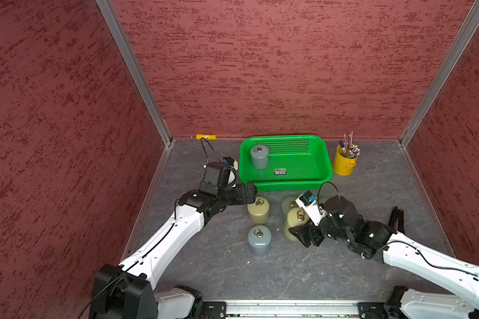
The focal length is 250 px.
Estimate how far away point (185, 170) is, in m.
1.119
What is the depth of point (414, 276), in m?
0.837
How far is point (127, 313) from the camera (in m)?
0.401
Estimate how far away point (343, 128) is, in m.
1.227
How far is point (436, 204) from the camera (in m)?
1.045
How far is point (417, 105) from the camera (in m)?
1.116
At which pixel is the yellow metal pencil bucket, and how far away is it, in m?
(343, 165), 1.048 m
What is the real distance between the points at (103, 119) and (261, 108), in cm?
59.8
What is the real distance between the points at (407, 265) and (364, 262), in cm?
37.5
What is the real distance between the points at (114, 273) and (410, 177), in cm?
111.9
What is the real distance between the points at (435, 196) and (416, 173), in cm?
15.7
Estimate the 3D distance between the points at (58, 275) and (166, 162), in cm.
59.9
